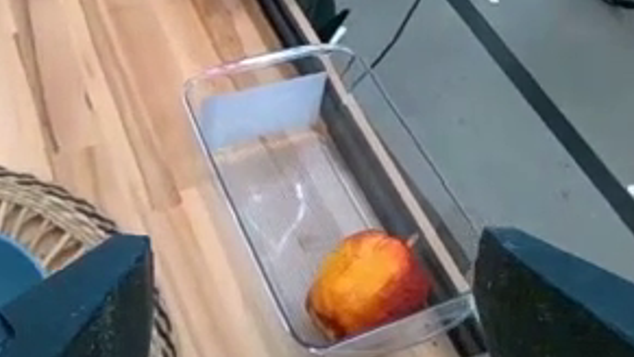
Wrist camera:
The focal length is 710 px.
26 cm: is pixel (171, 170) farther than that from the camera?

yes

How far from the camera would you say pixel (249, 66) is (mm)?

approx. 572 mm

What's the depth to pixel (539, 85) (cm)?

approx. 200.4 cm

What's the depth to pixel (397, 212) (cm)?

approx. 60.4 cm

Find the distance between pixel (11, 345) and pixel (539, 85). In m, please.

approx. 2.058 m

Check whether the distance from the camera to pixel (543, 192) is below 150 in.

yes

